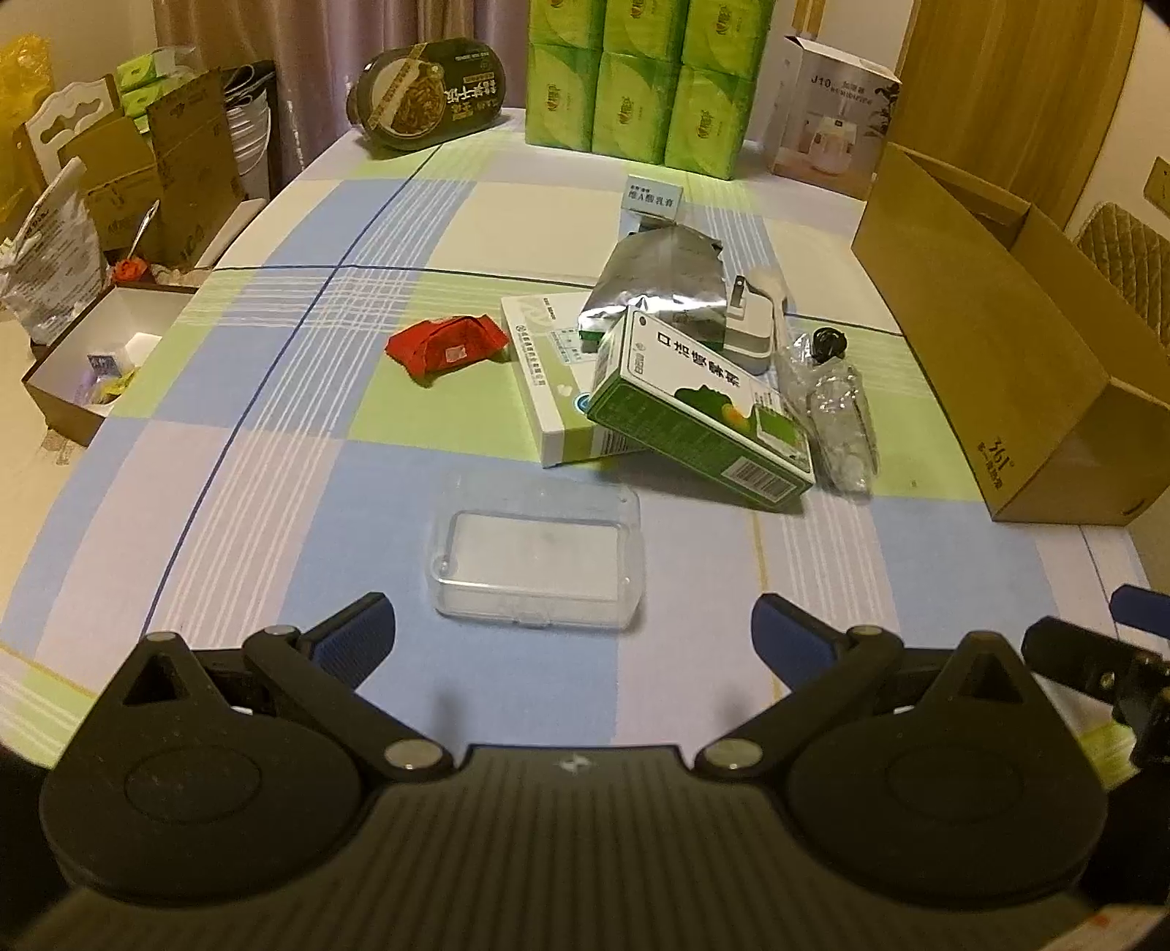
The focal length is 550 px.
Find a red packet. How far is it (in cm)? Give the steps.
Pixel: (447, 344)
Edge pixels: (396, 363), (500, 326)
Size in pixels = sqrt((500 - 396)**2 + (363 - 326)**2) = 110 px
Actual size ~ 6.6 cm
Distance = focal length * actual size / size in pixels = 550 * 6.6 / 110 = 33.0 cm
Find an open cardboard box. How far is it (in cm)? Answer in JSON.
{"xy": [1002, 352], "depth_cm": 27.0}
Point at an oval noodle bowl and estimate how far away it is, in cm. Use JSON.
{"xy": [428, 96], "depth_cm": 50.0}
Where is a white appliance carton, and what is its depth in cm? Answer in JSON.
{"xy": [834, 118], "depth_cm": 50.6}
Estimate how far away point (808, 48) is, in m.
0.451
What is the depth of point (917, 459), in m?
0.308
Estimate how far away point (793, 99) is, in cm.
50.2
